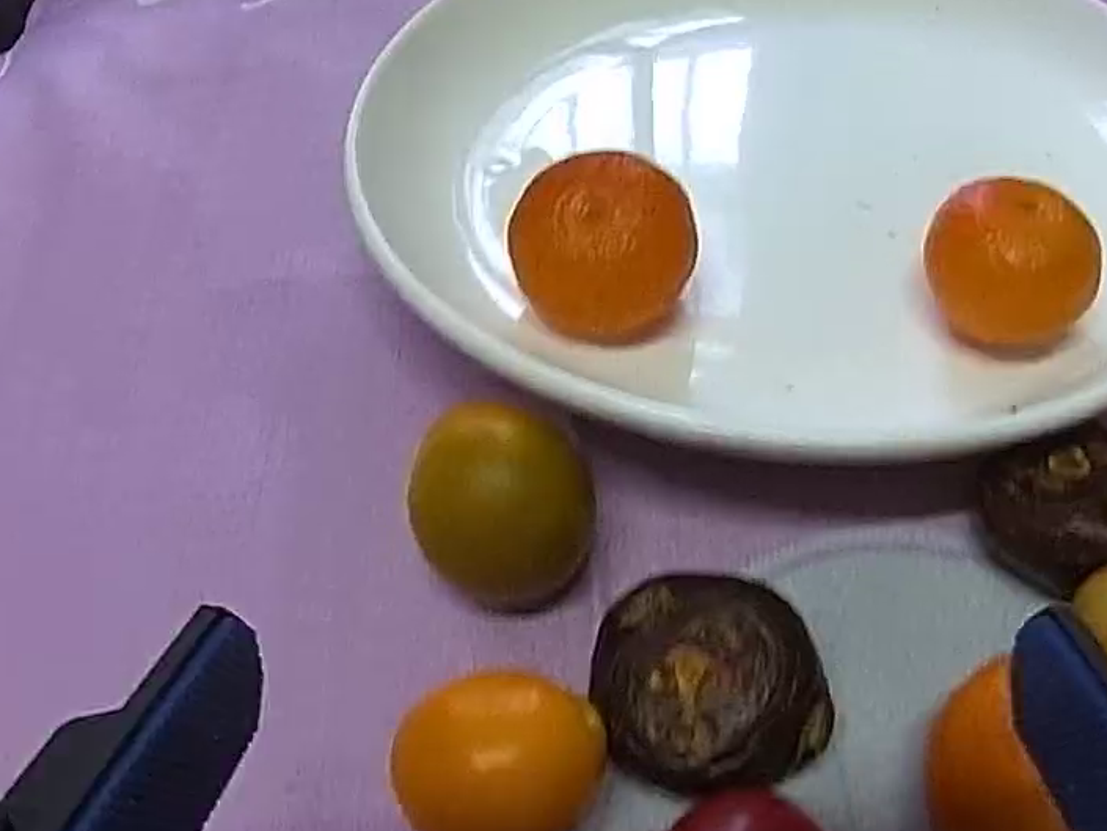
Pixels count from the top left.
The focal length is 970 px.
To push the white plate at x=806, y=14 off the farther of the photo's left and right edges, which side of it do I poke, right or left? Right.
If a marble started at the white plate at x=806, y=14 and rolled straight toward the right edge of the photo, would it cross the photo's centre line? No.
